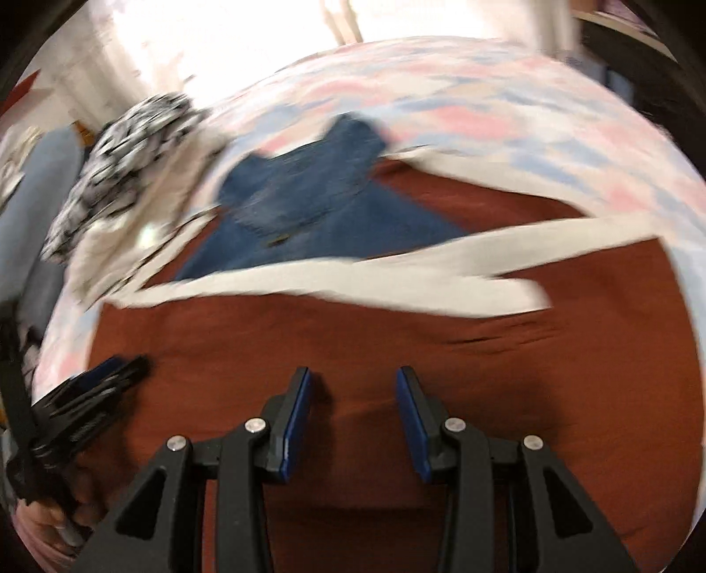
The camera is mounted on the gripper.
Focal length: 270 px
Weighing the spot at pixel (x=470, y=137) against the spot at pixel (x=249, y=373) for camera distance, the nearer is the spot at pixel (x=249, y=373).
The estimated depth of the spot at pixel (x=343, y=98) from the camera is 346 mm.
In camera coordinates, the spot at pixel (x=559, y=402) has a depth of 91 mm.
